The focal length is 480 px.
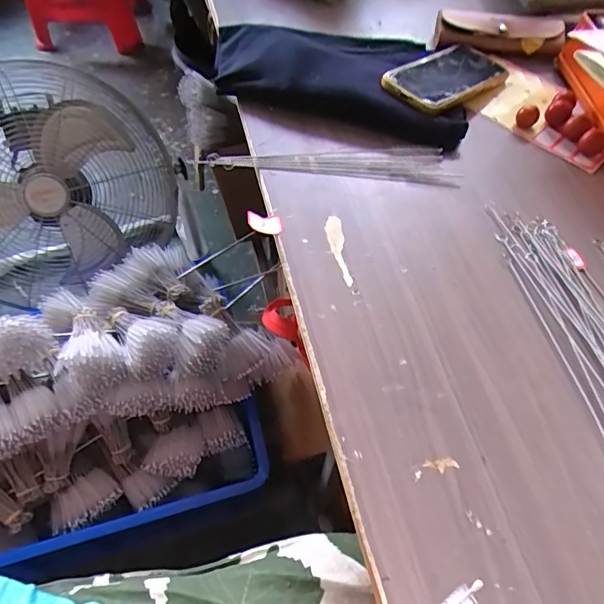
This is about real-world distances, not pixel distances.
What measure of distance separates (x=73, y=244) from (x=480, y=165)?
2.932ft

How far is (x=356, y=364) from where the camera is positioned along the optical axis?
38.0 centimetres

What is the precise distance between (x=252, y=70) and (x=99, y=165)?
0.633 meters

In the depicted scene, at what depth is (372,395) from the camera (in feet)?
1.207

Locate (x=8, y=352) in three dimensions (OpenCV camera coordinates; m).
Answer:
(-0.420, 0.072, 0.681)

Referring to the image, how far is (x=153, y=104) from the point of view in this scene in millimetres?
1619

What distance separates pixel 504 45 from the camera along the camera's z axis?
59.3 centimetres

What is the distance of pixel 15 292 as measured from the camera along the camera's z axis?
4.245ft

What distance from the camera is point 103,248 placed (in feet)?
3.384

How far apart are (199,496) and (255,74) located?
1.958 ft

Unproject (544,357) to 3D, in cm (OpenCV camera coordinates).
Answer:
(19.7, 4.5, 38.6)

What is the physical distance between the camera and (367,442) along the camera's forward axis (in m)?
0.348

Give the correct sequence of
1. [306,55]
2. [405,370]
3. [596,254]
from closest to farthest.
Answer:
[405,370]
[596,254]
[306,55]

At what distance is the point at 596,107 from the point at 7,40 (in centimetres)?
245.2

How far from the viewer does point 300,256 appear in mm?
436

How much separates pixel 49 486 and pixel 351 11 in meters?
0.816

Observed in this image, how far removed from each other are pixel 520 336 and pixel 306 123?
11.81 inches

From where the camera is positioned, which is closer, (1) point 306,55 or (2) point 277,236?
(2) point 277,236

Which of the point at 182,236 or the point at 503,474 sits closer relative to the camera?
the point at 503,474

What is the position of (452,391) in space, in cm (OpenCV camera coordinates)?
(11.7, 7.0, 37.1)

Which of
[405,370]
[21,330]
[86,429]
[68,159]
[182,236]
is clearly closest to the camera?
[405,370]

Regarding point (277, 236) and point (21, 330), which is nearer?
point (277, 236)

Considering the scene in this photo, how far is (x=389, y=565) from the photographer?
30.7cm
